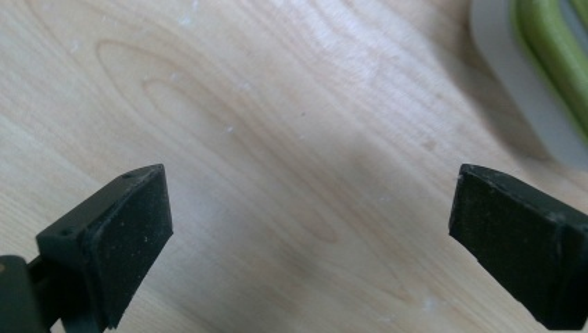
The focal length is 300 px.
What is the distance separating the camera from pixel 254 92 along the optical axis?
122mm

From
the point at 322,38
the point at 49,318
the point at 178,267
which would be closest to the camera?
the point at 49,318

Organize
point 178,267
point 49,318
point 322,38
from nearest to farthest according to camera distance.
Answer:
1. point 49,318
2. point 322,38
3. point 178,267

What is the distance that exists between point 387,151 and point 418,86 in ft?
0.095

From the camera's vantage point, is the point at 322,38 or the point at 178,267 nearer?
the point at 322,38

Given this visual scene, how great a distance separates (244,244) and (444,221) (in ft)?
0.298

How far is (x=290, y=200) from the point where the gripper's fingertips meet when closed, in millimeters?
24

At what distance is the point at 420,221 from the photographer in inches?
5.34

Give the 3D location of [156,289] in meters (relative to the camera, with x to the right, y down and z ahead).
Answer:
(-0.064, 0.058, 0.140)

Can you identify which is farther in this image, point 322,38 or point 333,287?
point 333,287

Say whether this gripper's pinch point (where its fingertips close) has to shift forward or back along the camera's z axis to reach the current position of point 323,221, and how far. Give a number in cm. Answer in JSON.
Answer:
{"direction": "forward", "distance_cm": 2.2}

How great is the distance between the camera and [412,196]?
0.133m

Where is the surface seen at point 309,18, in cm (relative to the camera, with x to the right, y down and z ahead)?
(0.6, -5.7, 11.6)

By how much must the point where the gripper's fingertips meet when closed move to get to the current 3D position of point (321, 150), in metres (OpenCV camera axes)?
(0.003, -0.013, 0.015)

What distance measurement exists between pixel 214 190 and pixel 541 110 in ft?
0.458

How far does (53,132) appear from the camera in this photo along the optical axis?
0.404 feet

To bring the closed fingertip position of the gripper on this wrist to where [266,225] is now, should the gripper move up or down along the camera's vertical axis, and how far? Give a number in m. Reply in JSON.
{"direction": "down", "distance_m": 0.020}

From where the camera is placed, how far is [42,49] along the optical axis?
0.116 meters

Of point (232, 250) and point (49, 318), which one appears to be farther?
point (232, 250)

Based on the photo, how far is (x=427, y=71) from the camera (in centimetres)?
12.1

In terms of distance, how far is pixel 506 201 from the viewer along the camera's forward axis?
0.071 metres

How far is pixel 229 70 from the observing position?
0.391ft

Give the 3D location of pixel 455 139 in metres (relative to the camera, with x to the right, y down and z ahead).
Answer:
(0.069, -0.011, 0.128)

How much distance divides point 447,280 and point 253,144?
0.111 meters

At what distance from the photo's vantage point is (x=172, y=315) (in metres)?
0.143

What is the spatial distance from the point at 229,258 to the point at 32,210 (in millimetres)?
88
